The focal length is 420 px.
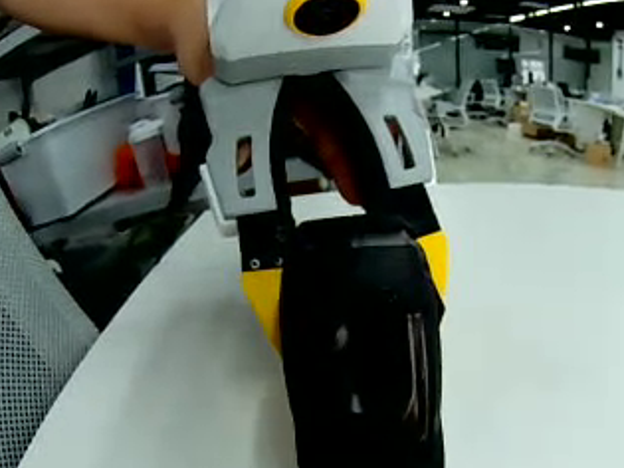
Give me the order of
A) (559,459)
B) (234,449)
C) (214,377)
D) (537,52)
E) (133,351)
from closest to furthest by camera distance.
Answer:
(559,459), (234,449), (214,377), (133,351), (537,52)

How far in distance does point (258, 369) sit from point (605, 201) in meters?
0.430

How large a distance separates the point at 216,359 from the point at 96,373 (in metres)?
0.083

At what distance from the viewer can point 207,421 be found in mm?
178

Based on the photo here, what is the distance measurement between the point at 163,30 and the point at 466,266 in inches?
10.08

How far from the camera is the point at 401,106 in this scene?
0.594 feet

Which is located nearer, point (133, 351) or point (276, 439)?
point (276, 439)

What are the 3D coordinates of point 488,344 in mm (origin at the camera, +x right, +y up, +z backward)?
(91, -55, -199)

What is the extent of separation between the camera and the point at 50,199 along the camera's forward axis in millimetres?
1037

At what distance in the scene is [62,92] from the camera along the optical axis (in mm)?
1955

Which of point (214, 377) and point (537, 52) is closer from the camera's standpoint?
point (214, 377)

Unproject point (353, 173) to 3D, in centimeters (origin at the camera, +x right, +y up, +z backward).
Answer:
(1.9, 2.9, -19.8)

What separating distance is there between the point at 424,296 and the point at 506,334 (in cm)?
12.0

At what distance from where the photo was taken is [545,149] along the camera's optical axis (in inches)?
139.87

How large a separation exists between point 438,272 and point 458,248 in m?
0.156

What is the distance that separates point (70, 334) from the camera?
0.268 metres

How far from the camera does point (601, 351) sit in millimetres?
174

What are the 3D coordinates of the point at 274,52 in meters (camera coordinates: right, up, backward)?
(-0.016, 0.068, -0.148)

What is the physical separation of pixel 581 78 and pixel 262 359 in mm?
5946

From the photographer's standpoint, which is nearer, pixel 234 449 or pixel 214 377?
pixel 234 449

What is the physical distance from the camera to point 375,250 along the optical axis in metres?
0.126

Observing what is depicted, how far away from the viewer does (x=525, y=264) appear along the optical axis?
27.5cm

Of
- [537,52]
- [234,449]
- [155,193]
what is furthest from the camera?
[537,52]
